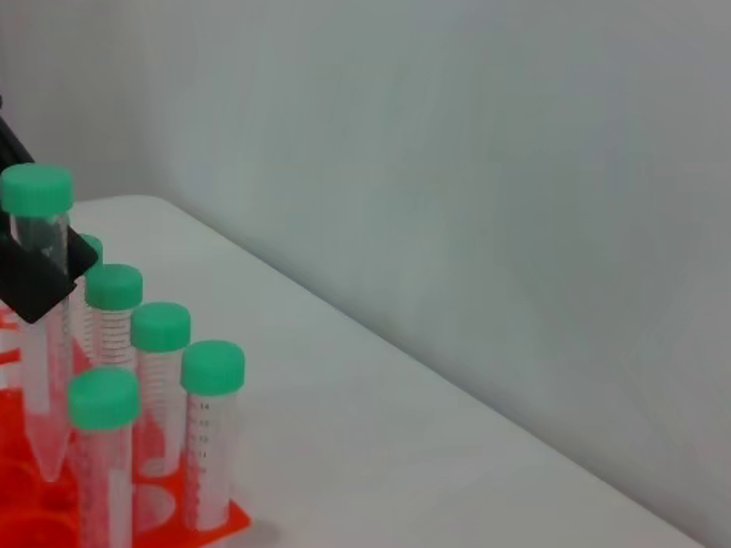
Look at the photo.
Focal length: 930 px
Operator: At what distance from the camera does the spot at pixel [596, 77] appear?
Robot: 40.8 cm
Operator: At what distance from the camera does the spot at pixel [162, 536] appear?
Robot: 31.3 cm
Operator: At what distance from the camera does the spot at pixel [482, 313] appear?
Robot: 49.1 cm
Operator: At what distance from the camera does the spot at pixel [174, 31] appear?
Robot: 69.5 cm
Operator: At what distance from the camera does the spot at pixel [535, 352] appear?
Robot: 46.7 cm
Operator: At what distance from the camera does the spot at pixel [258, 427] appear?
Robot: 45.0 cm
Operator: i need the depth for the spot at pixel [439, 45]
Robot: 48.1 cm
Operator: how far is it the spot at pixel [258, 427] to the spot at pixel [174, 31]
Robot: 36.3 cm
